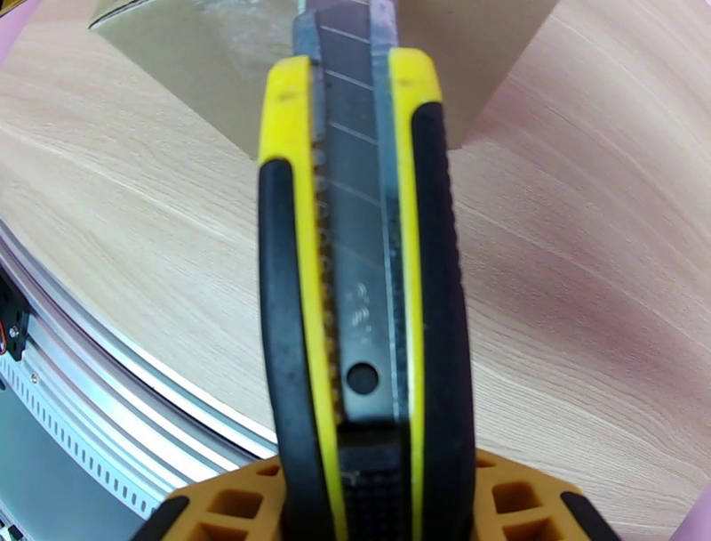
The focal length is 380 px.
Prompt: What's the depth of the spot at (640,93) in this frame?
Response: 212 mm

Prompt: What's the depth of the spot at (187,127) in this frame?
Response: 223 mm

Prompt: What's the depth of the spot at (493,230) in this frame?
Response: 222 mm

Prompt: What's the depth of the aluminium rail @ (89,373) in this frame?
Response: 235 mm

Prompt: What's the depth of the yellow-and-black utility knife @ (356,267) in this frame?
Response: 57 mm

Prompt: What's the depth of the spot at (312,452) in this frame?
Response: 52 mm

